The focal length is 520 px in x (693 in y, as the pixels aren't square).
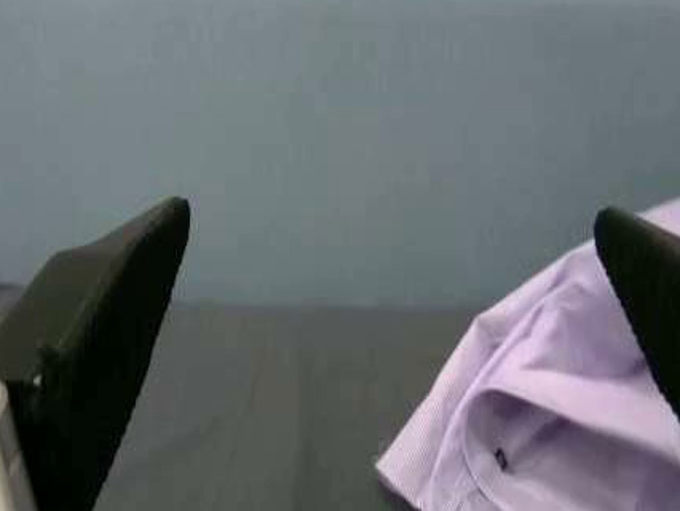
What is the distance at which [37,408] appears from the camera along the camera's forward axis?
7.4 centimetres

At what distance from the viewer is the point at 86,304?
0.284ft

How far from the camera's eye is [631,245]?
0.11 metres

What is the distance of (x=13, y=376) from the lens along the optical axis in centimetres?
7.5

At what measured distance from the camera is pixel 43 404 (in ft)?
0.24

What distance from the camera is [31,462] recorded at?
0.252ft
